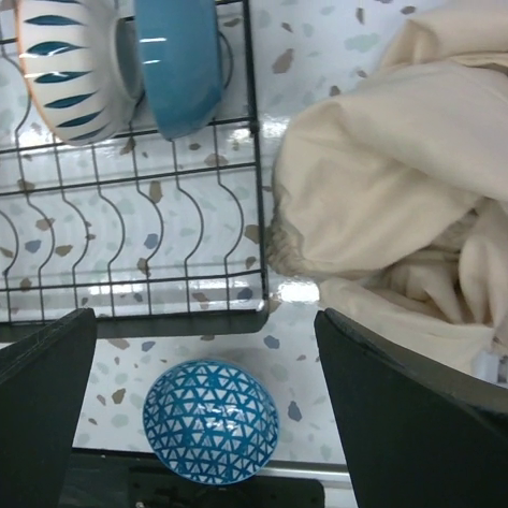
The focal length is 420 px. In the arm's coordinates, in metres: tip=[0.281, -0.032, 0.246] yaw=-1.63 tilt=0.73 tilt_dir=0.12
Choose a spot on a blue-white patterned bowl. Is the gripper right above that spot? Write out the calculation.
Blue-white patterned bowl: at (211, 418)
Where the gripper would land: (248, 243)
Offset right in the picture ≈ -0.033 m
Offset up in the picture ≈ -0.169 m
Picture right, in the arm's axes = (cos(yaw), sin(yaw)) = (cos(-1.63), sin(-1.63)) = (-0.059, -0.998)
Picture up, in the arm's axes = (-sin(yaw), cos(yaw)) = (0.998, -0.059)
Move = offset right * picture right + offset up * picture up = -0.033 * (-0.059, -0.998) + (-0.169) * (0.998, -0.059) = (-0.167, 0.043) m
Goal = tip + move = (0.281, -0.032) + (-0.167, 0.043) = (0.114, 0.011) m
Length of the move = sqrt((-0.167)^2 + 0.043^2) = 0.172 m
Lined up (within 0.02 m)? 0.172 >= 0.02, so no
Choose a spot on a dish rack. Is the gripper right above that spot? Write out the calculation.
Dish rack: at (136, 228)
Where the gripper would land: (248, 243)
Offset right in the picture ≈ -0.104 m
Offset up in the picture ≈ 0.013 m
Picture right, in the arm's axes = (cos(yaw), sin(yaw)) = (cos(-1.63), sin(-1.63)) = (-0.059, -0.998)
Picture up, in the arm's axes = (-sin(yaw), cos(yaw)) = (0.998, -0.059)
Move = offset right * picture right + offset up * picture up = -0.104 * (-0.059, -0.998) + 0.013 * (0.998, -0.059) = (0.019, 0.103) m
Goal = tip + move = (0.281, -0.032) + (0.019, 0.103) = (0.300, 0.071) m
Length of the move = sqrt(0.019^2 + 0.103^2) = 0.105 m
Lined up (within 0.02 m)? 0.105 >= 0.02, so no
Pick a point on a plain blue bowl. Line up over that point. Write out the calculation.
Plain blue bowl: at (179, 51)
Where the gripper would land: (248, 243)
Offset right in the picture ≈ -0.035 m
Offset up in the picture ≈ 0.128 m
Picture right, in the arm's axes = (cos(yaw), sin(yaw)) = (cos(-1.63), sin(-1.63)) = (-0.059, -0.998)
Picture up, in the arm's axes = (-sin(yaw), cos(yaw)) = (0.998, -0.059)
Move = offset right * picture right + offset up * picture up = -0.035 * (-0.059, -0.998) + 0.128 * (0.998, -0.059) = (0.130, 0.027) m
Goal = tip + move = (0.281, -0.032) + (0.130, 0.027) = (0.411, -0.005) m
Length of the move = sqrt(0.130^2 + 0.027^2) = 0.133 m
Lined up before the move (within 0.02 m)? 0.133 >= 0.02, so no
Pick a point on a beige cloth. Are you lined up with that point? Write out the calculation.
Beige cloth: at (408, 177)
Where the gripper would land: (248, 243)
Offset right in the picture ≈ 0.113 m
Offset up in the picture ≈ 0.055 m
Picture right, in the arm's axes = (cos(yaw), sin(yaw)) = (cos(-1.63), sin(-1.63)) = (-0.059, -0.998)
Picture up, in the arm's axes = (-sin(yaw), cos(yaw)) = (0.998, -0.059)
Move = offset right * picture right + offset up * picture up = 0.113 * (-0.059, -0.998) + 0.055 * (0.998, -0.059) = (0.048, -0.116) m
Goal = tip + move = (0.281, -0.032) + (0.048, -0.116) = (0.329, -0.148) m
Length of the move = sqrt(0.048^2 + (-0.116)^2) = 0.126 m
Lined up (within 0.02 m)? 0.126 >= 0.02, so no
